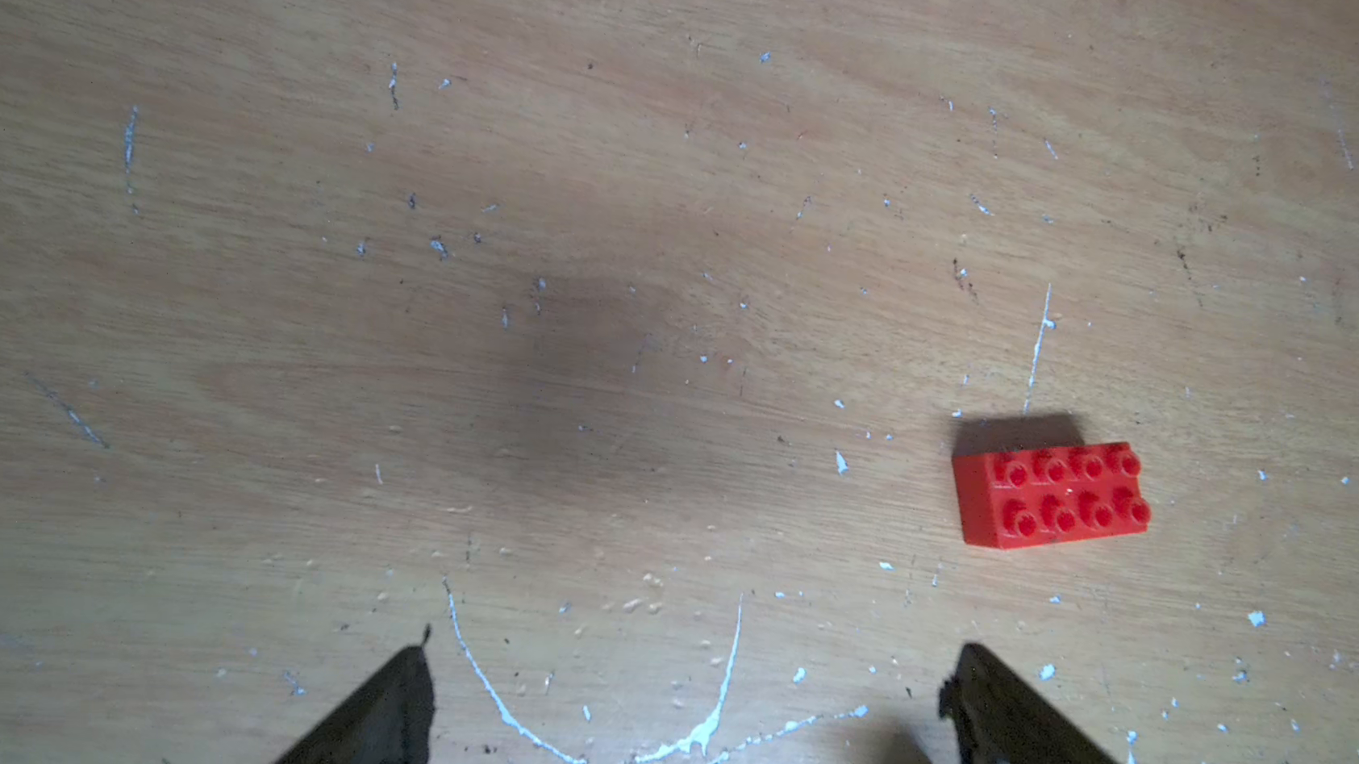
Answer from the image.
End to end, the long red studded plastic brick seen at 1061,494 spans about 68 millimetres.
